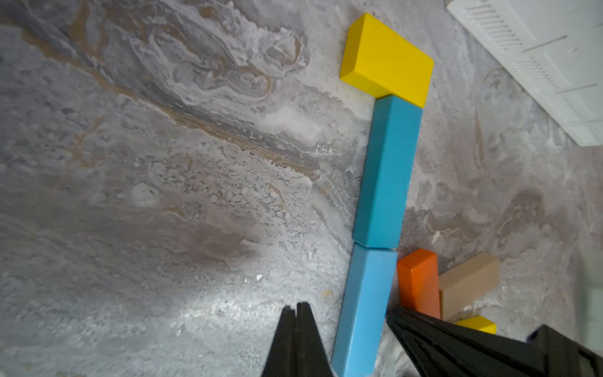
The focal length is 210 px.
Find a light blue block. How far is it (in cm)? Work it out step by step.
Position in the image: (373, 262)
Edge pixels: (341, 308), (384, 317)
Size in pixels = sqrt((384 - 341)**2 + (317 - 308)**2) = 44 px
Physical size ~ 3.1 cm
Distance = focal length * physical size / size in pixels = 210 * 3.1 / 44 = 14.8 cm
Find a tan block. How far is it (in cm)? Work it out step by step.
Position in the image: (465, 281)
Edge pixels: (454, 267), (476, 298)
Size in pixels = sqrt((476 - 454)**2 + (298 - 267)**2) = 38 px
Physical size ~ 3.3 cm
Distance = focal length * physical size / size in pixels = 210 * 3.3 / 38 = 18.2 cm
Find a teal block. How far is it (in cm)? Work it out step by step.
Position in the image: (396, 115)
Edge pixels: (364, 168), (410, 176)
Size in pixels = sqrt((410 - 364)**2 + (176 - 168)**2) = 47 px
Physical size ~ 3.2 cm
Distance = focal length * physical size / size in pixels = 210 * 3.2 / 47 = 14.3 cm
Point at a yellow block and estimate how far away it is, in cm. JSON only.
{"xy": [386, 67], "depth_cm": 12.2}
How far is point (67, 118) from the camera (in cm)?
8.2
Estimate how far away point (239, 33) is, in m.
0.103
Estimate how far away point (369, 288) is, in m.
0.139
